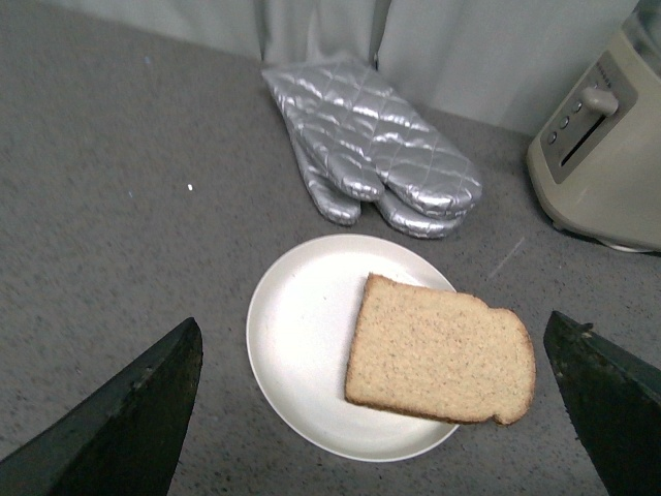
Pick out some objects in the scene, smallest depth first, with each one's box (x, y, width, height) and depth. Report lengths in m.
- bread slice: [345, 274, 191, 151], 0.318 m
- white plate: [247, 235, 211, 227], 0.345 m
- beige toaster: [527, 0, 134, 251], 0.401 m
- silver oven mitt: [262, 61, 219, 177], 0.445 m

